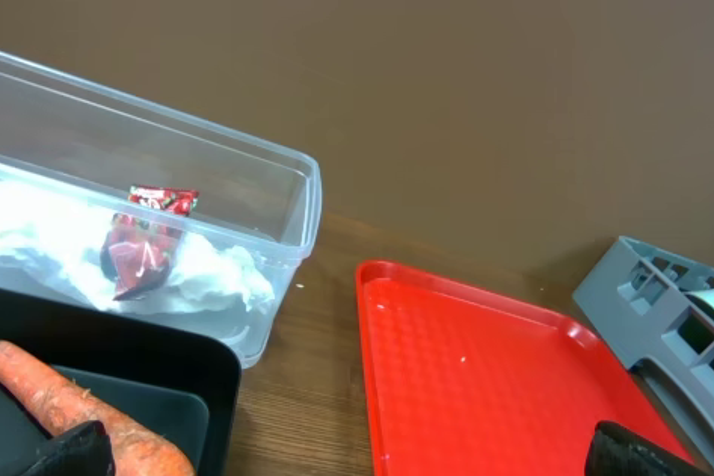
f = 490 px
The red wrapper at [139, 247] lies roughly 23.7 cm from the fingertips.
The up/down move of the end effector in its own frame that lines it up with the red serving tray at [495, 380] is 20.6 cm down.
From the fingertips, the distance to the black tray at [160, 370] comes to 23.6 cm.
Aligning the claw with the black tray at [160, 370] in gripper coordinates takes 11.8 cm to the left and 11.3 cm down.
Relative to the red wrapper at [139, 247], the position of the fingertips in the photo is lower.
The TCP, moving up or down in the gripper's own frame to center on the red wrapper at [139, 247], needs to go 4.1 cm down.
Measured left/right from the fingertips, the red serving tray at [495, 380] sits 12.7 cm to the right.
